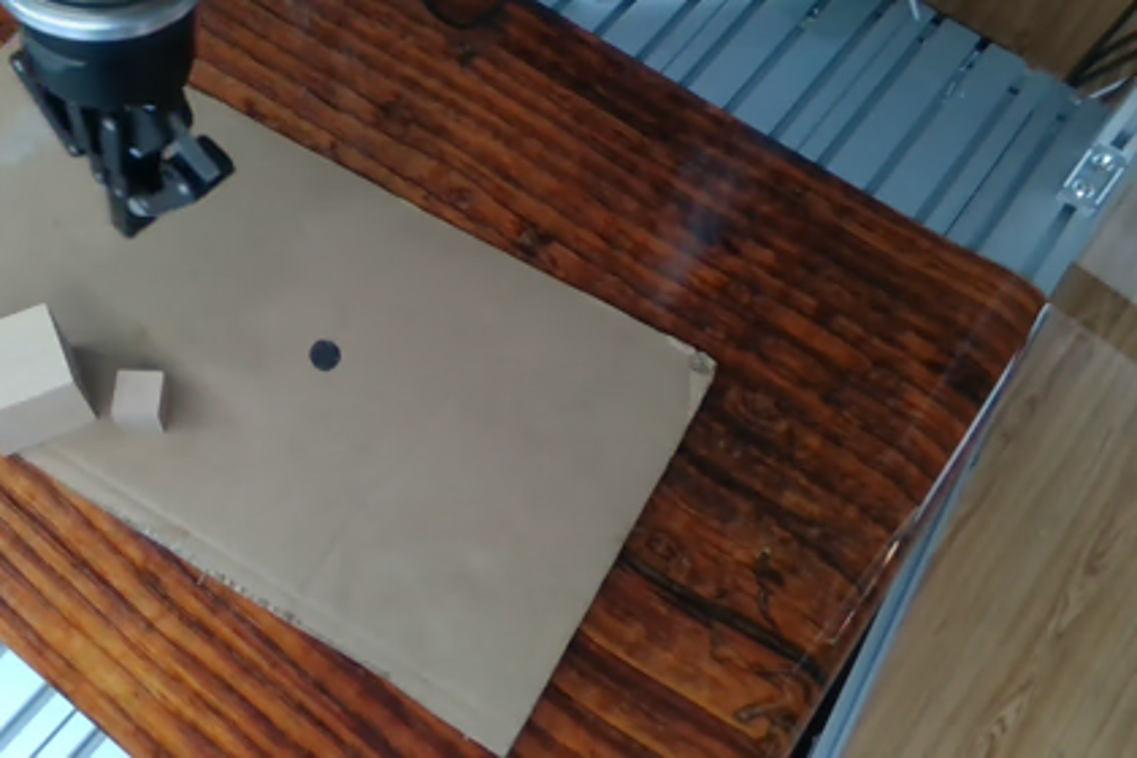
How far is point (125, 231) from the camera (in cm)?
64.6
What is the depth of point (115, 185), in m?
0.62
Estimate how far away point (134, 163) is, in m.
0.60
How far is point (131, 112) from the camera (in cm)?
56.0
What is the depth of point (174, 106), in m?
0.56
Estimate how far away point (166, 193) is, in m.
0.58
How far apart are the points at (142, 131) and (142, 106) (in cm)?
1.6
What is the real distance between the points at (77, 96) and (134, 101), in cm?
2.4
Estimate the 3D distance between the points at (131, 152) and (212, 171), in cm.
4.4
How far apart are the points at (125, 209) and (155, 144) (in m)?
0.08
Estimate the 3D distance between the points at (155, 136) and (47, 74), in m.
0.05
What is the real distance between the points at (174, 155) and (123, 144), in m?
0.03
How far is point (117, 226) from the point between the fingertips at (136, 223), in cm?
1.3
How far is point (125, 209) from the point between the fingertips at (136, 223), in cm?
2.9
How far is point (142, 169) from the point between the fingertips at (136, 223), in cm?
5.0
